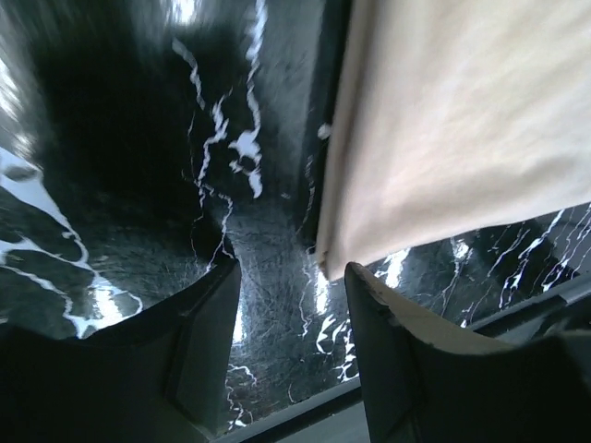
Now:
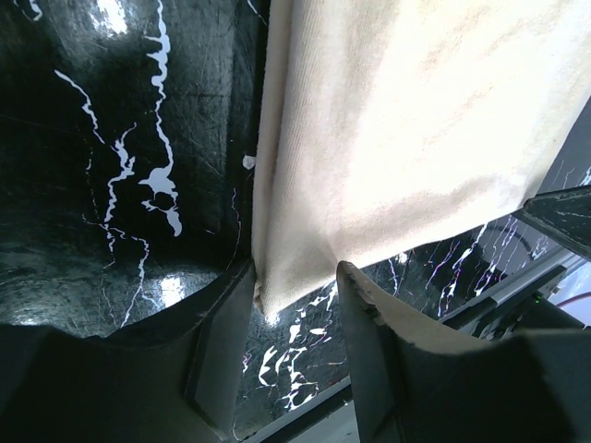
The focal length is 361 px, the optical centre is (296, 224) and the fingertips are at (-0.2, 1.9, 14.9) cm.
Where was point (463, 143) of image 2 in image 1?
[540, 123]
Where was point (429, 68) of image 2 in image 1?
[510, 42]
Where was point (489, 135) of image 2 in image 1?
[571, 116]
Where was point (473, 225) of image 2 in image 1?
[546, 211]
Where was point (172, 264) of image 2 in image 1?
[250, 223]
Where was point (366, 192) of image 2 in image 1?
[434, 167]
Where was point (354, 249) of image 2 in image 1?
[418, 223]
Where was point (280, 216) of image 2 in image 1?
[349, 185]
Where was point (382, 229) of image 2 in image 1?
[448, 205]
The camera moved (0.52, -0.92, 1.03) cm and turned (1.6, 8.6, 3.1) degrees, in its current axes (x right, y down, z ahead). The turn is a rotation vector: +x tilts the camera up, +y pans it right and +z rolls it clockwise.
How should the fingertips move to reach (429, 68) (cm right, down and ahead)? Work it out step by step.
Match in image 1: (510, 42)
Lens distortion: small, but there's too little parallax to triangulate reliably
Estimated depth ~ 13.7 cm
Right of the camera = (x - centre x) * depth / focal length = (429 - 296) * 13.7 / 361 = 5.0 cm
Down from the camera = (y - centre y) * depth / focal length = (68 - 224) * 13.7 / 361 = -5.9 cm
Offset = (right, down, depth) - fingertips = (5.0, -5.9, 13.7) - (-0.2, 1.9, 14.9) = (5.2, -7.8, -1.2) cm
Between the fingers? no
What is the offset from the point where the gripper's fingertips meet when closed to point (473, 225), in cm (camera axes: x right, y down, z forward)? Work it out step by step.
Match in image 1: (546, 211)
Lens distortion: small
Corrected for the turn = (546, 211) rotated by (-1.6, -8.6, -3.1) degrees = (472, 211)
Shift in y = 211 - 225 = -14 px
Pixels from centre = 211 - 224 = -13 px
Depth = (focal length * move down - pixels from centre * move ahead) / shift = (361 * (-0.92) - (-13) * 1.03) / (-14) = (-332.12 - (-13.39)) / (-14) = -318.73 / (-14) = 22.8 cm
Right of the camera = (x - centre x) * depth / focal length = (473 - 296) * 22.8 / 361 = 11.2 cm
Down from the camera = (y - centre y) * depth / focal length = (225 - 224) * 22.8 / 361 = 0.1 cm
Offset = (right, down, depth) - fingertips = (11.2, 0.1, 22.8) - (-0.2, 1.9, 14.9) = (11.4, -1.8, 7.9) cm
Between the fingers? no
